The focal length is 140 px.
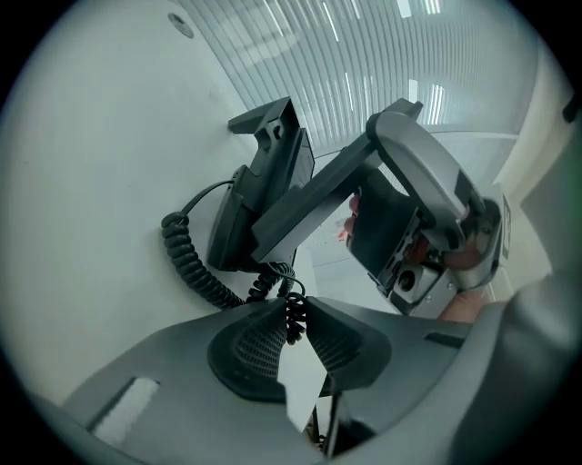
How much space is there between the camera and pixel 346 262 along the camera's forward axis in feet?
4.396

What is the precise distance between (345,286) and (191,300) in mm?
2315

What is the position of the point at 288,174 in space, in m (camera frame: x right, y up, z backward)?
(-0.004, 0.058, -0.134)

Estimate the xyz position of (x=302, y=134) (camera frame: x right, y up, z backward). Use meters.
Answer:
(0.013, 0.126, -0.156)

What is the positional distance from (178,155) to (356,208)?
6.57 inches

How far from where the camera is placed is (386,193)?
0.383 ft

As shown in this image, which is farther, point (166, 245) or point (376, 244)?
point (376, 244)

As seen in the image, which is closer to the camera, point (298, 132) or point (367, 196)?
point (367, 196)

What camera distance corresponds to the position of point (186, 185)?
9.1cm

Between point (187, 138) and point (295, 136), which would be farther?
point (295, 136)

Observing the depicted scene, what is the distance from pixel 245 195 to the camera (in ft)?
0.329

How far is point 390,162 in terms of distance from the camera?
6.2 cm

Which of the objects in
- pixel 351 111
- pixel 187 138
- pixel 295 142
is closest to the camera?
pixel 187 138

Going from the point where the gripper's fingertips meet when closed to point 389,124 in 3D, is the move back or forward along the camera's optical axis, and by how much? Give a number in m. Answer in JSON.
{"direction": "back", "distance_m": 0.053}

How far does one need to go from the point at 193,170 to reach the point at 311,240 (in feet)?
1.105

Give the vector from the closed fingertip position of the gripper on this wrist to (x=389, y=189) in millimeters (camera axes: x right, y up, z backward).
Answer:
(88, 96, -6)

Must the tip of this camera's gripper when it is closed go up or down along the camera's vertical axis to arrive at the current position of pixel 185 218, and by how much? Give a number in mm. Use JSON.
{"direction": "up", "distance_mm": 61}

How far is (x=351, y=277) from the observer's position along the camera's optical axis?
6.650ft

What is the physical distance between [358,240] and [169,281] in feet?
0.508

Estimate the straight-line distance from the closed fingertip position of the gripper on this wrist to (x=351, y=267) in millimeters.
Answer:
1638

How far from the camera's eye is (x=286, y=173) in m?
0.133

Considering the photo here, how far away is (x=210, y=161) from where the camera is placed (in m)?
0.121

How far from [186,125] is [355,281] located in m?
2.392

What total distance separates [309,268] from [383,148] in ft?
1.454

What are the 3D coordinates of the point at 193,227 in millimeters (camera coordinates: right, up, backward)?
(-75, 3, -92)

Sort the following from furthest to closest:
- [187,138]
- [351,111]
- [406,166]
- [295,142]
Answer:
[351,111]
[295,142]
[187,138]
[406,166]

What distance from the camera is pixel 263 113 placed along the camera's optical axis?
0.129 metres
